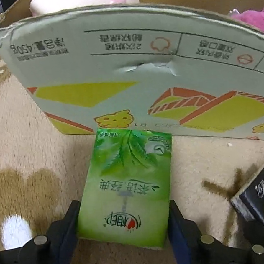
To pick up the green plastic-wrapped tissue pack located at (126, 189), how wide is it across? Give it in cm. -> About 5.1 centimeters.
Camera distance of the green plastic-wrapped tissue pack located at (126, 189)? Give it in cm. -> It's roughly 10.3 centimeters from the lens.
